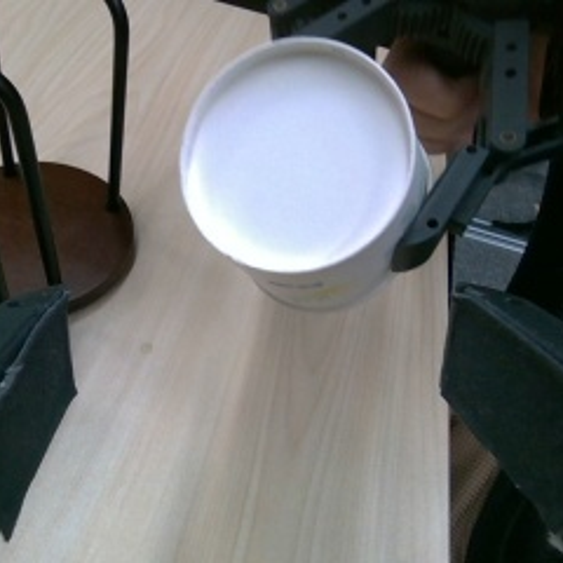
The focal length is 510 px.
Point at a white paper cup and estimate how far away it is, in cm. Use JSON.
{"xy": [306, 165], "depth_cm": 11.2}
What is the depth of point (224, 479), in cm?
21.3
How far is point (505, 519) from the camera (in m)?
0.254
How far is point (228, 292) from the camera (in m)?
0.275
